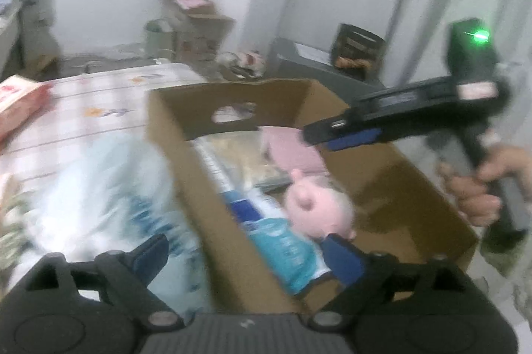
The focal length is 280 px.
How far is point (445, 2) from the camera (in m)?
0.81
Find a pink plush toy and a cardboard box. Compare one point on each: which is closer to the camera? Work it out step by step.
Pink plush toy: at (319, 211), depth ≈ 31.0 cm
Cardboard box: at (201, 28), depth ≈ 155.7 cm
Compare the depths: 31.0 < 155.7
Closer to the camera: pink plush toy
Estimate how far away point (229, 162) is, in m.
0.38
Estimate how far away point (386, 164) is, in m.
0.39
